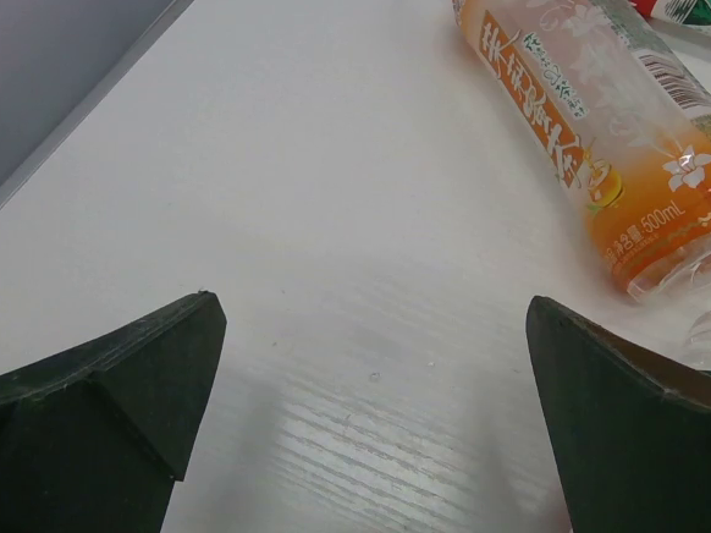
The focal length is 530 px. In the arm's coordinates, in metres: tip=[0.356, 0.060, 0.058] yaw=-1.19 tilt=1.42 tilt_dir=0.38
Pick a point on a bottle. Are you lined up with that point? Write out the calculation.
Bottle: at (682, 193)
Where the gripper would land if it went straight down: (376, 365)
Gap right in the image ≈ 0.096 m
Gap up in the image ≈ 0.039 m
Image right, in the arm's axes = (cos(yaw), sin(yaw)) = (cos(-1.19), sin(-1.19)) = (0.372, -0.928)
Image up, in the arm's axes = (-sin(yaw), cos(yaw)) = (0.928, 0.372)
Move = gap right × image right + gap up × image up = 0.096 × (0.372, -0.928) + 0.039 × (0.928, 0.372) = (0.072, -0.075) m
Goal = tip + move = (0.356, 0.060) + (0.072, -0.075) = (0.428, -0.015) m
Length of the move = √(0.072² + (-0.075)²) = 0.104 m
Lined up (within 0.02 m)? 0.104 ≥ 0.02, so no
